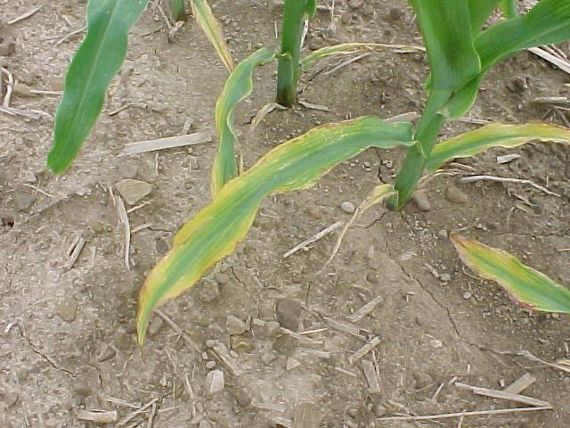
Q: Looking at this photo, is the small rock near <133, 190> or the green corn leaf near <249, 196> farther from where the picture was taken?
A: The small rock.
Q: I'd like the distance from the camera to the wood chip near <504, 395>.
A: 892 mm.
Q: For this image, is the surface at <540, 36> less than 2000 mm away from the camera?
A: Yes.
Q: What's the camera's distance to the twig on ground near <461, 415>?
A: 886 mm.
Q: What's the camera depth reading for the surface at <332, 208>?
A: 979 mm.
Q: How far is it from the small rock near <133, 190> over to the green corn leaf near <249, 196>?
A: 225 mm.
